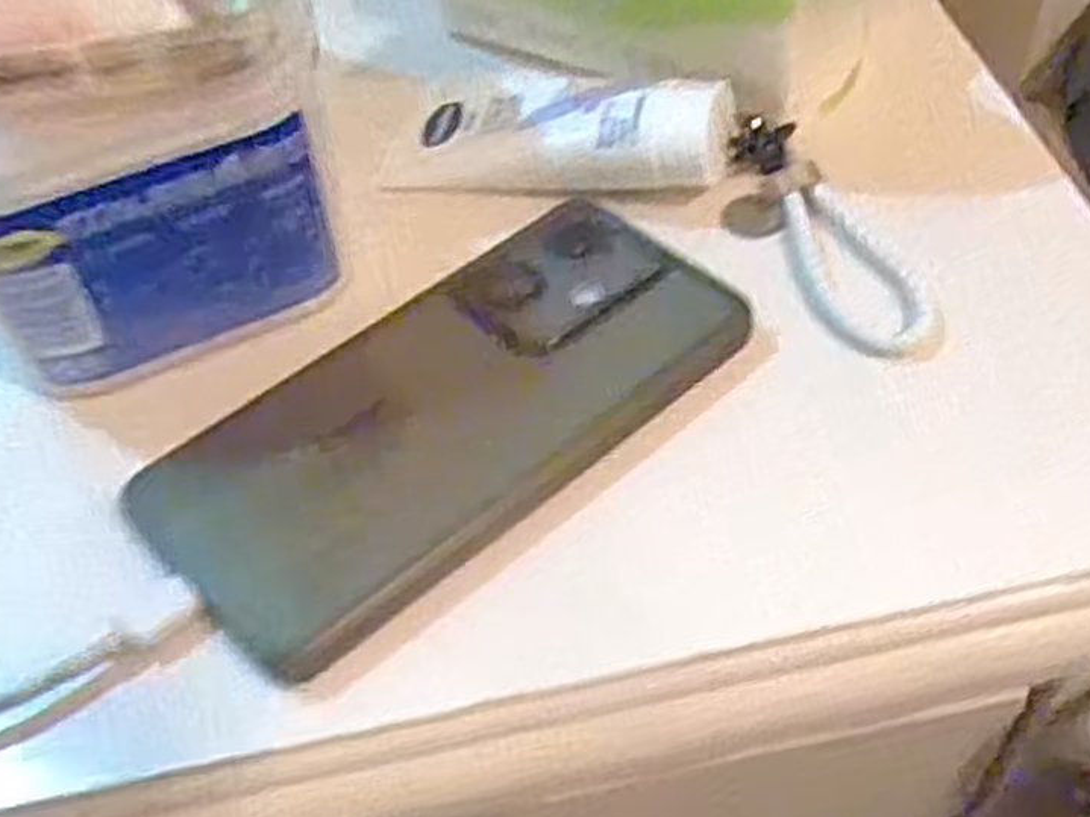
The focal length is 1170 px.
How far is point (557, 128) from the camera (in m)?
0.37
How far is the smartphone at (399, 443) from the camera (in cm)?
31.6
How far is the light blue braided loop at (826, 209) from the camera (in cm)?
35.7
